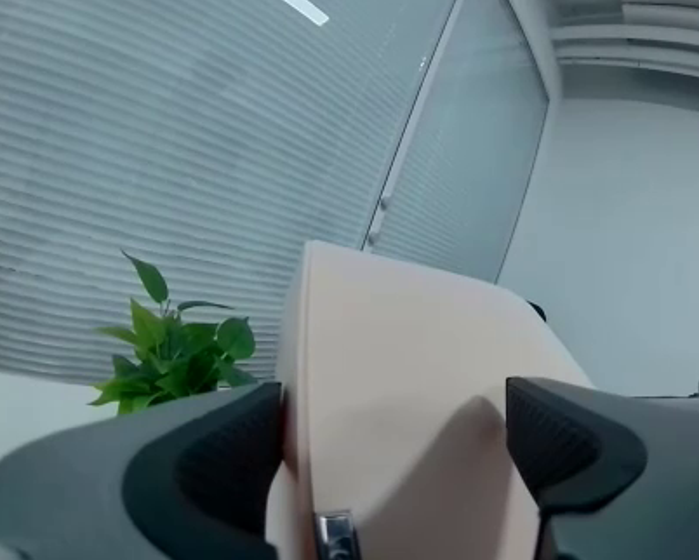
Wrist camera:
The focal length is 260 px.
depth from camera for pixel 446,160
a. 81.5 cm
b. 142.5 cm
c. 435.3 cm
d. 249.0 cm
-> a
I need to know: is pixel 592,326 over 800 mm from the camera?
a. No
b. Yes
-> b
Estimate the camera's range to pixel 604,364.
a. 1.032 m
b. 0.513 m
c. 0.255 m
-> a
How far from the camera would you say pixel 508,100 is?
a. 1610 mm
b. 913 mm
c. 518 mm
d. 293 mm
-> b
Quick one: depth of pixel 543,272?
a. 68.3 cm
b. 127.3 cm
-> b
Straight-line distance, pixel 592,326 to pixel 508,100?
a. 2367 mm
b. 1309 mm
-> b
